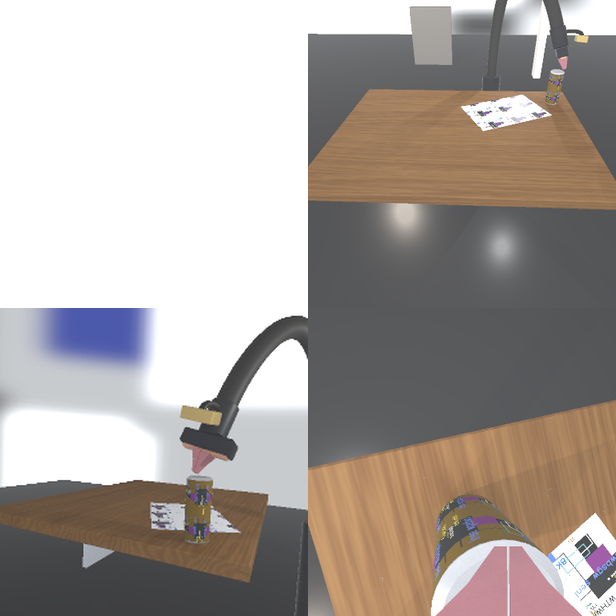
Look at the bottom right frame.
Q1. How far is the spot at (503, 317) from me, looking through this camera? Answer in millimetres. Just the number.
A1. 972

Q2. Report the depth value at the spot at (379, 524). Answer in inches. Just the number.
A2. 9.3

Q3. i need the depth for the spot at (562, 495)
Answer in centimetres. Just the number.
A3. 24.6

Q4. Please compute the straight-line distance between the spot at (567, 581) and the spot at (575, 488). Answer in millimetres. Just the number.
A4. 84

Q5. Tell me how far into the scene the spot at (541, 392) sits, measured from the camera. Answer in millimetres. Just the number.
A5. 990

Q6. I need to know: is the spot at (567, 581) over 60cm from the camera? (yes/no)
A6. no

